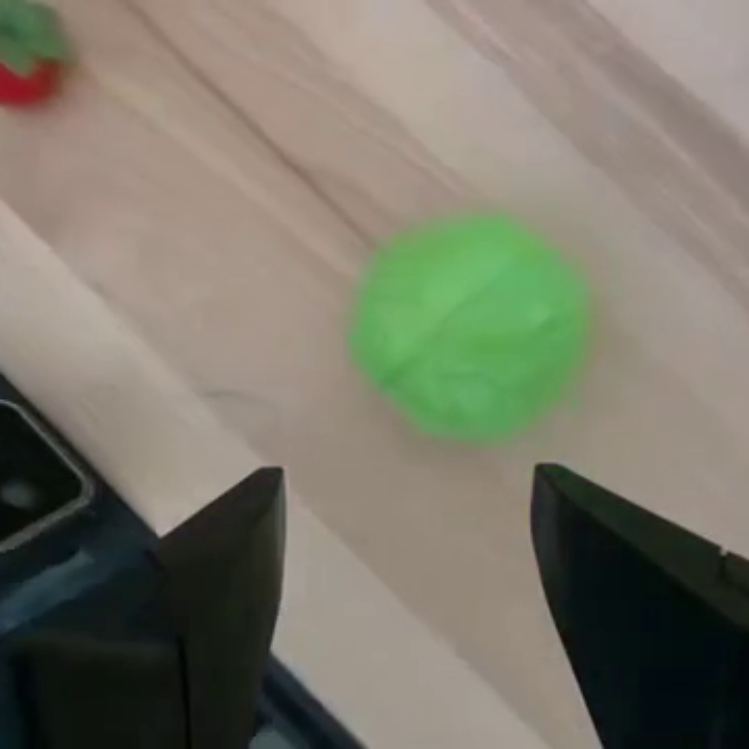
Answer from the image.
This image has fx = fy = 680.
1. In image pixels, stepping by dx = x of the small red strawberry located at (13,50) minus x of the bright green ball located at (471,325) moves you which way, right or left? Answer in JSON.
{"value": "left"}
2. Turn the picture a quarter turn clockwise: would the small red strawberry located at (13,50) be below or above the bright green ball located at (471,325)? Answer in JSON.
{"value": "above"}
